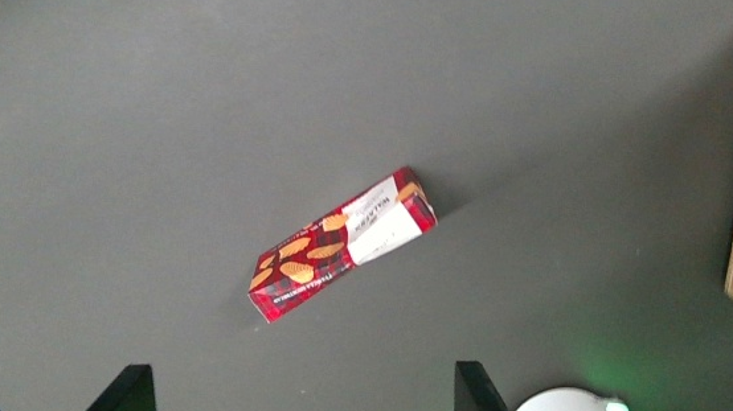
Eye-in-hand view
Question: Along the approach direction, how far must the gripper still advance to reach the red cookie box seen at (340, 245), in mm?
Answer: 384 mm.

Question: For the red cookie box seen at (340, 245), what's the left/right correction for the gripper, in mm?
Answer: Right 17 mm.

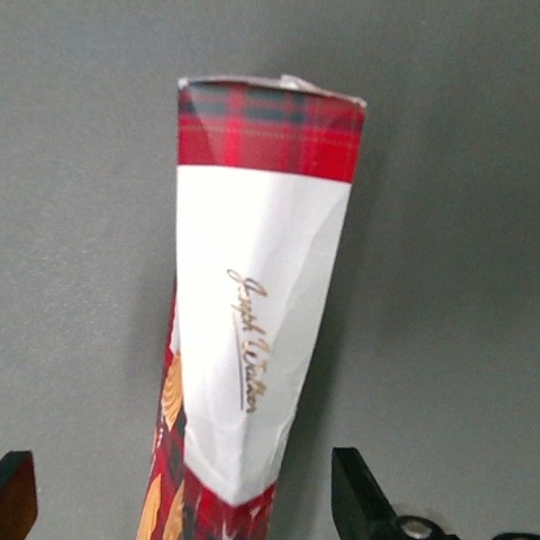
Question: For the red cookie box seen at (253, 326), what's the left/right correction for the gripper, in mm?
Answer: Right 20 mm.

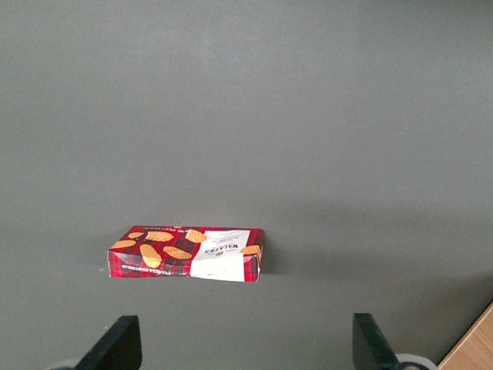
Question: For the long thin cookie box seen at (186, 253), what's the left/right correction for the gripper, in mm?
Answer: Left 110 mm.

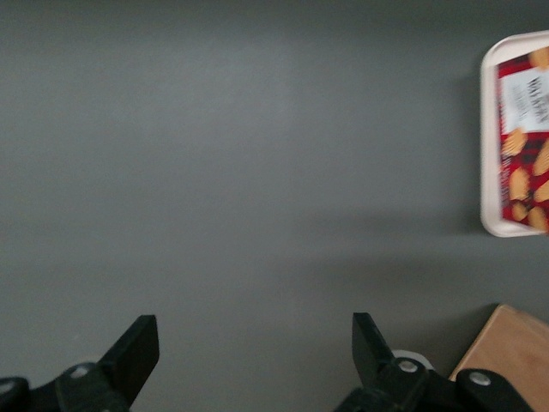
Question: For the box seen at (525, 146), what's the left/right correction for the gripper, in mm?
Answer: Right 336 mm.

